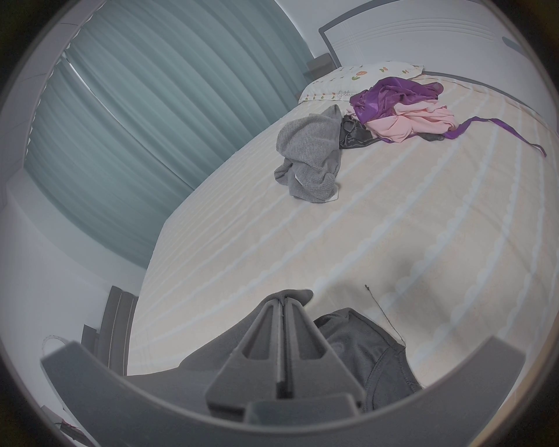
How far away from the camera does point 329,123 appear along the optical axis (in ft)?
1.023

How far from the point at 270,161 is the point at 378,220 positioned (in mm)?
450

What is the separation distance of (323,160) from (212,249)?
1.242ft

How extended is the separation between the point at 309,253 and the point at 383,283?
122 mm

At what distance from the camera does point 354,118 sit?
1.056ft

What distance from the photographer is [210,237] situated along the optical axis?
0.470m

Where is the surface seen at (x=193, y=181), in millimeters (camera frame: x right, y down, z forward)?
(-845, -418, 1331)

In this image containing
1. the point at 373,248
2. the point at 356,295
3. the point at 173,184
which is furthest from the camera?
the point at 173,184

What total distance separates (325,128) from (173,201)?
1.620 m

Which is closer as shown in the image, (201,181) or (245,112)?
(245,112)

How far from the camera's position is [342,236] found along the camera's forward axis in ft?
0.760

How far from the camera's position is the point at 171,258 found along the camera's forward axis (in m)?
0.589

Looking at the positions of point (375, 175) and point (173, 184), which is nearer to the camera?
point (375, 175)

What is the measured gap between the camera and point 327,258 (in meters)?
0.226

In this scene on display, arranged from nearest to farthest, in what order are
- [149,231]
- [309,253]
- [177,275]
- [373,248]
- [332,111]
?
[373,248] → [309,253] → [332,111] → [177,275] → [149,231]

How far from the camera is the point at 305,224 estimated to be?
0.286 metres

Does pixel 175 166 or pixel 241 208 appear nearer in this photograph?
pixel 241 208

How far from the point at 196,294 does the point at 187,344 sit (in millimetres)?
130

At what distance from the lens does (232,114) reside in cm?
109.1

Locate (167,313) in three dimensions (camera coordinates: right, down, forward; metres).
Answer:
(-0.367, 0.294, 0.378)

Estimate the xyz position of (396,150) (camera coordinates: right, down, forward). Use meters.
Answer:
(0.255, -0.160, 0.256)

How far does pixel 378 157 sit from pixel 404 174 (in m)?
0.078

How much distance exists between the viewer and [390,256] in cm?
17.3
